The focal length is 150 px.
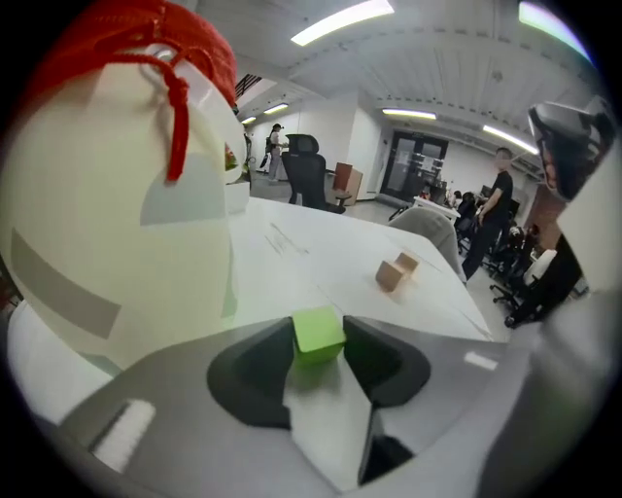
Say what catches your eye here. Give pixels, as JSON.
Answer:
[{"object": "green block", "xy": [318, 335]}]

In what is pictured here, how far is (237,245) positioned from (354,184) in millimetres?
3813

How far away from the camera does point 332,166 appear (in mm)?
3444

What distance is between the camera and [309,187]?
1264mm

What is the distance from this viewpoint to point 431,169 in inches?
147.03

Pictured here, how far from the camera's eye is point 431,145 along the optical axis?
3.441 metres

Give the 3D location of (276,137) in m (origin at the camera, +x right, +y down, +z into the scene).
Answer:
(-1.042, -2.958, 3.342)

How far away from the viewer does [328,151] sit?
336.5 centimetres

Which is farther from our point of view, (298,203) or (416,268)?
(298,203)

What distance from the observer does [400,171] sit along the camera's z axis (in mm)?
4441

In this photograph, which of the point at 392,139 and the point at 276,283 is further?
the point at 392,139

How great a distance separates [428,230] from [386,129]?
503.4 centimetres

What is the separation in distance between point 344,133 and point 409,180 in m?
3.002

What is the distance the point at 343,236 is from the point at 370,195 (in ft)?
17.281

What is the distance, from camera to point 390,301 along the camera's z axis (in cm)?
15.7

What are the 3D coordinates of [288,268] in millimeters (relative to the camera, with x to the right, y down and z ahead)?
(-35, 29, 185)

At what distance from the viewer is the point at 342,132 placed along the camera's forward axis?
294.6cm

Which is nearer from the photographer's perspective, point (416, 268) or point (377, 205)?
point (416, 268)
